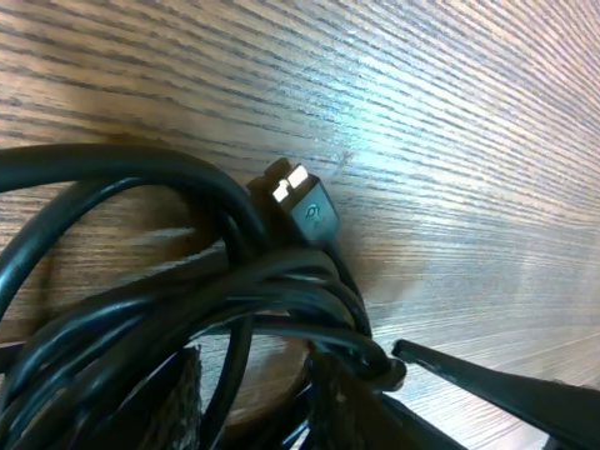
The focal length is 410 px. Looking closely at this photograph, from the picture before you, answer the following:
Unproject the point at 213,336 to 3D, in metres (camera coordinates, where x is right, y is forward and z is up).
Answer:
(-0.028, 0.127, -0.036)

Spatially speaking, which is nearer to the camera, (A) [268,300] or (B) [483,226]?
(A) [268,300]

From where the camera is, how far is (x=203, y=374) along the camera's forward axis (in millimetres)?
133

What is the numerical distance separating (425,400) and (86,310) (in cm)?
24.3

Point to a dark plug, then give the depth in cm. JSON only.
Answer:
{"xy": [300, 206], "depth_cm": 11.0}

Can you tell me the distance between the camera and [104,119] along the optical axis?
7.9 centimetres

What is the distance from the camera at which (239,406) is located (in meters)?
0.153

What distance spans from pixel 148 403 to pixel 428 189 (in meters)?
0.127

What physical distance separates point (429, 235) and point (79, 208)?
13.8 centimetres

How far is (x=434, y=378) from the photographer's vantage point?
259 mm

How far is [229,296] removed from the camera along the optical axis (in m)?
0.096

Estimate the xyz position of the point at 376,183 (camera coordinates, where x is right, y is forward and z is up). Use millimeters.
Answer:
(25, 139, 14)

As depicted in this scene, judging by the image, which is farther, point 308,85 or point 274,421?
point 274,421

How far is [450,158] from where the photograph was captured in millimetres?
157

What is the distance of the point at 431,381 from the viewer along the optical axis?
260 millimetres

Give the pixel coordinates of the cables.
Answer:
(176, 288)

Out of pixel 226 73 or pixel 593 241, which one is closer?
pixel 226 73

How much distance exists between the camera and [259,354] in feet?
0.476

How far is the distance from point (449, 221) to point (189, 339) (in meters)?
0.128
